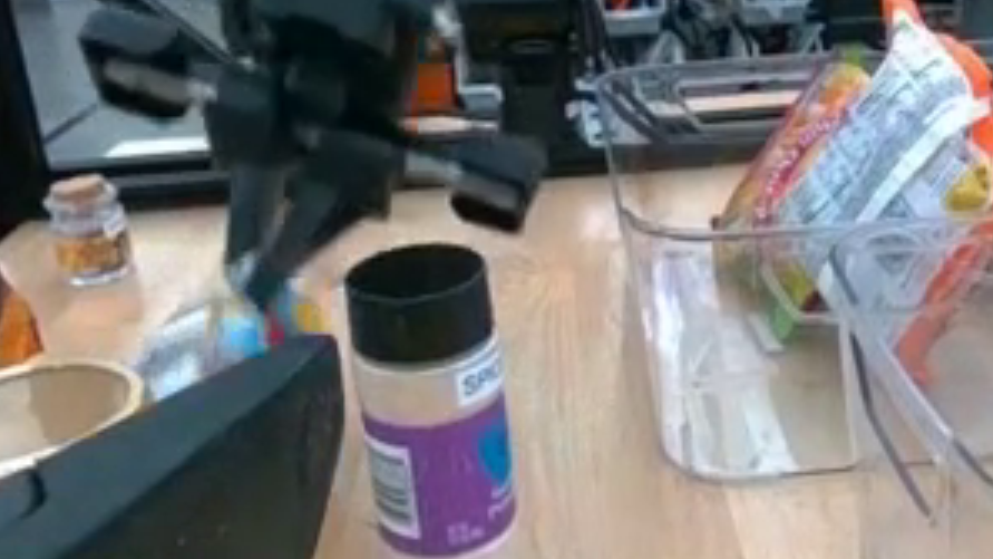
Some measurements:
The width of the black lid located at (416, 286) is four centimetres.
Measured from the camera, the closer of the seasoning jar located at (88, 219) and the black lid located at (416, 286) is the black lid.
